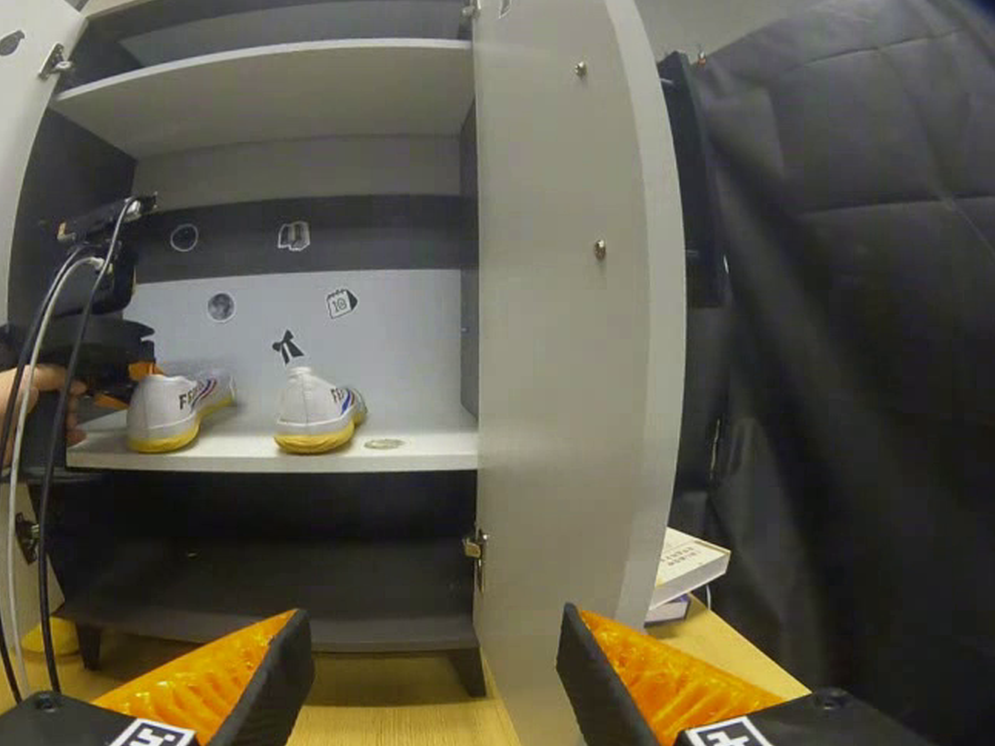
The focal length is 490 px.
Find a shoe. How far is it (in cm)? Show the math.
Location: (321, 410)
Opposite edges: (281, 402), (353, 429)
Apparent size = √((353 − 281)² + (429 − 402)²) = 77 px
Physical size ≈ 6.5 cm
Depth = focal length × physical size ÷ apparent size = 490 × 6.5 ÷ 77 = 41.4 cm
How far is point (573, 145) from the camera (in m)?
0.178
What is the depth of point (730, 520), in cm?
92.3
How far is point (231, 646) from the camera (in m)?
0.112
